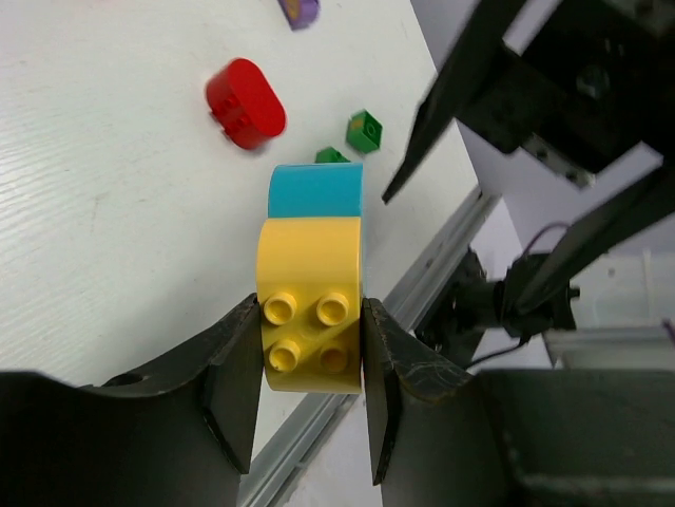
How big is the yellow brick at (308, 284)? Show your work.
Actual size ≈ 5.8 cm
Opposite edges: (308, 219), (308, 391)
Apparent size = 391 - 219 = 172 px
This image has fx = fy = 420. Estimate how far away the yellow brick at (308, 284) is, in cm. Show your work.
Depth = focal length · actual size / apparent size = 420 · 5.8 / 172 = 14.2 cm
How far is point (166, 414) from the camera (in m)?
0.06
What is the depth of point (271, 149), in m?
0.36
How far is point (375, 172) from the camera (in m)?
0.47
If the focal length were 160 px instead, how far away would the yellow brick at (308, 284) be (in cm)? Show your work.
Depth = focal length · actual size / apparent size = 160 · 5.8 / 172 = 5.4 cm
